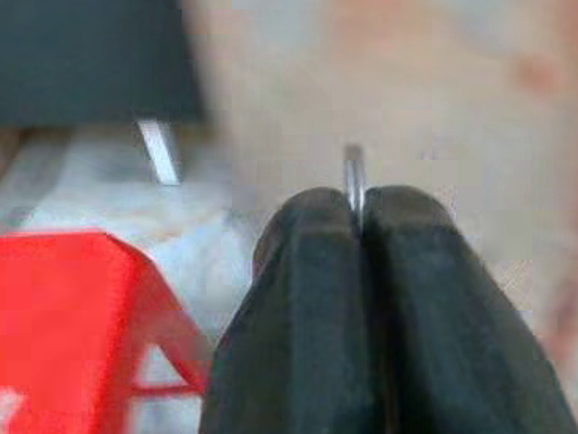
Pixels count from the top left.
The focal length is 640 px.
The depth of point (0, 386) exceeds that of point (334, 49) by twenty-five centimetres.
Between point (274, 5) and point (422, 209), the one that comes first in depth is point (422, 209).
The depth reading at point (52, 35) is ninety-four centimetres.
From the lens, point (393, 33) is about nineteen centimetres away.
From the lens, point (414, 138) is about twenty-one centimetres away.
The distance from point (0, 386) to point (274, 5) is thirty-seven centimetres.
